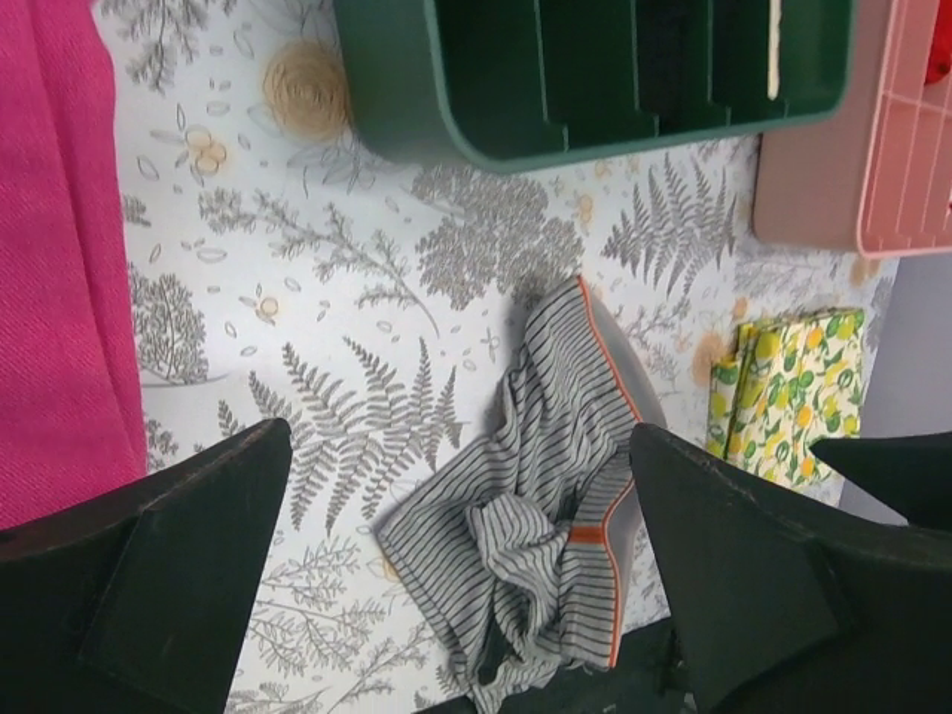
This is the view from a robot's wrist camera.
how far is the striped cloth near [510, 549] in front of gripper along the direction its pointing
I need it in centimetres. Use a full sentence.
Answer:
Looking down the gripper's axis, the fingertips are behind the striped cloth by 5.1 cm.
How far must I push the gripper forward so the fingertips line up with the fabric near [70, 402] (centimetres)? Use a full sentence.
Answer:
The forward offset of the fabric near [70, 402] from the gripper's fingertips along the tool axis is 3.1 cm.
Please report the left/right offset of the striped cloth from the gripper. I need it in centimetres. Use a full sentence.
Answer:
In the left-right direction, the striped cloth is displaced from the claw by 2.8 cm right.
For the next grasp on the fabric near [70, 402], shift left or shift right? Use a full sentence.
Answer:
Aligning the TCP with the fabric near [70, 402] requires a shift to the left.
